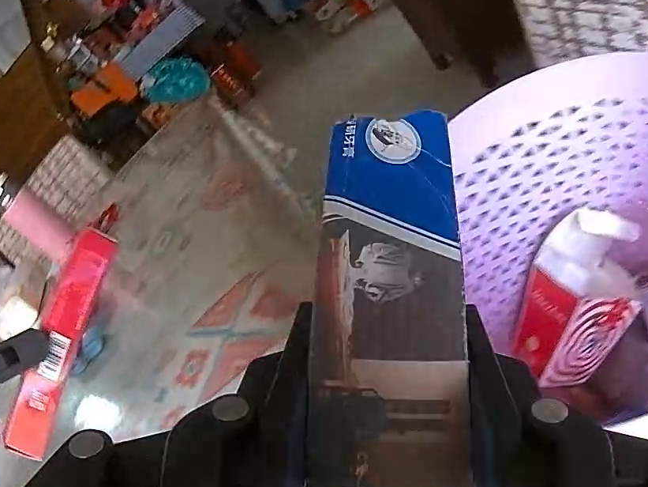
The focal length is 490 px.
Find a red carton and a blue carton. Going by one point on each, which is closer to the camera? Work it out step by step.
Red carton: at (69, 306), depth ~ 21.3 cm
Blue carton: at (390, 413), depth ~ 8.5 cm
Depths: 8.5 < 21.3
Closer to the camera: blue carton
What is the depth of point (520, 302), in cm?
34.8
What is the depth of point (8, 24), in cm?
382.0
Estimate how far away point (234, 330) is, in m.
0.310
